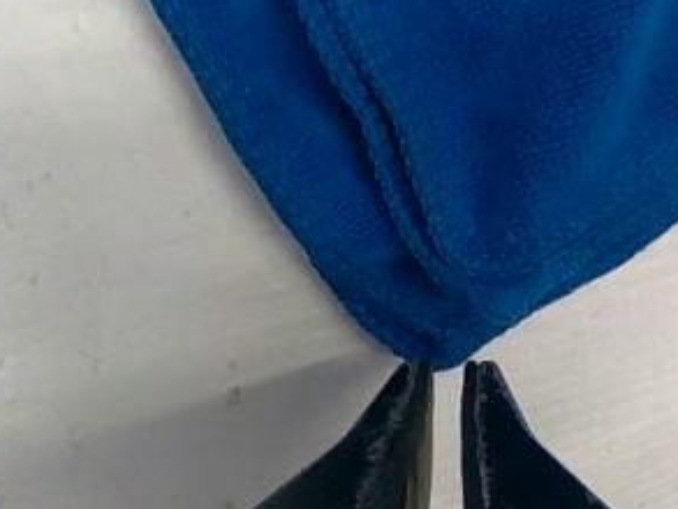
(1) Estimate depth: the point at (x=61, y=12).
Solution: 14.7 centimeters
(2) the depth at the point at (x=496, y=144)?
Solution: 14.9 centimeters
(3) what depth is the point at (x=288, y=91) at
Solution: 15.0 centimeters
